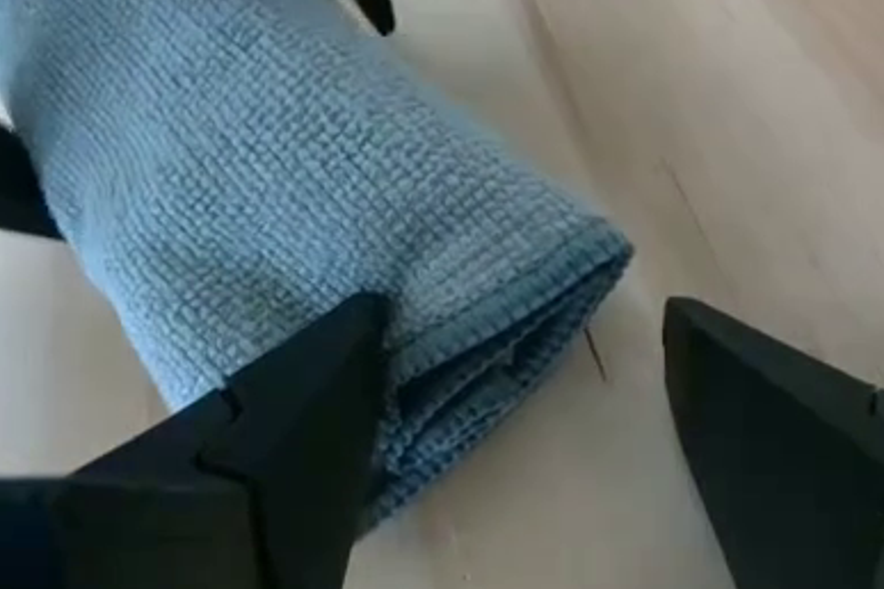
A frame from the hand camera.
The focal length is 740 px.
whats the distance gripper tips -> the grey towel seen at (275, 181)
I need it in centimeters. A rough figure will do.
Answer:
4
